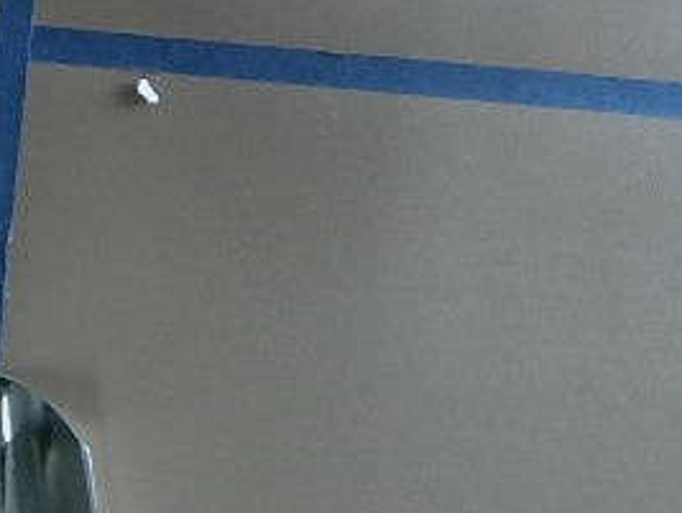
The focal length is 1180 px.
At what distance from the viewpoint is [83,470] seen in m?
0.32

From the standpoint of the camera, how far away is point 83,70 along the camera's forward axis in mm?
315

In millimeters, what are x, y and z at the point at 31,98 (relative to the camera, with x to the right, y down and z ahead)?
(-84, -43, 313)

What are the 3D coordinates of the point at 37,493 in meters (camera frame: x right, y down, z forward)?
(-0.080, 0.063, 0.312)

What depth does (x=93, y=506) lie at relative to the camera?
0.32 m

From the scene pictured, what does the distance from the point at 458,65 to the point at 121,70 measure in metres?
0.09

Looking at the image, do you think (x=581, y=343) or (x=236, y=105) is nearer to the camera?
(x=236, y=105)

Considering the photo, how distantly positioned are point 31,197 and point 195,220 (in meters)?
0.04

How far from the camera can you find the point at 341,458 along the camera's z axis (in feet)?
1.10

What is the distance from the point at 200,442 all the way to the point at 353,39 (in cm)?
11.9

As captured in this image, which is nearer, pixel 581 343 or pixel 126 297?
pixel 126 297

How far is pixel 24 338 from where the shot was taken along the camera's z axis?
1.041 ft

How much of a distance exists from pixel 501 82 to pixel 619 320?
0.07m

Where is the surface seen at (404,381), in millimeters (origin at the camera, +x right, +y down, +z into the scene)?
(17, 34, 339)

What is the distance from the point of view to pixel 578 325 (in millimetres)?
347

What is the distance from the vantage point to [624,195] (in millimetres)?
347

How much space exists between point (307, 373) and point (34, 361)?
0.07 metres

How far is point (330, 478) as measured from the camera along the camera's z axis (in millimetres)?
337

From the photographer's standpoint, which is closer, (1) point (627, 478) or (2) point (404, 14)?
(2) point (404, 14)

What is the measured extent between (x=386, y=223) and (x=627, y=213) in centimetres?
6.8

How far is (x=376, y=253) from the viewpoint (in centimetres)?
33.5
